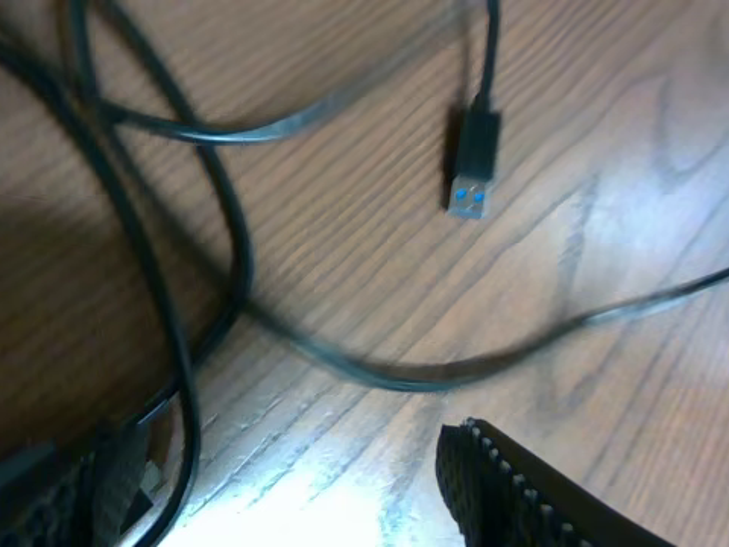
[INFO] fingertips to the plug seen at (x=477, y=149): 13 centimeters.
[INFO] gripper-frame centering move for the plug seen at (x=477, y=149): 7 centimeters to the right; 4 centimeters up.
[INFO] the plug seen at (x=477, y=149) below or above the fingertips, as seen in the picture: Above.
